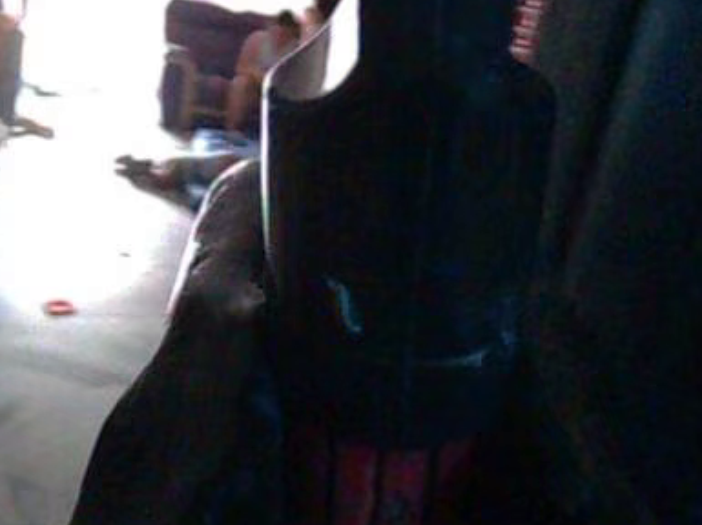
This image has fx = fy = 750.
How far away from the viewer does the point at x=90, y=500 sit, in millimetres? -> 62
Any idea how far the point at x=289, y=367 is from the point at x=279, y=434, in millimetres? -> 6
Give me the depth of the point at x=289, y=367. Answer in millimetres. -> 67
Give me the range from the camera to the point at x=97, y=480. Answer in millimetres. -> 63
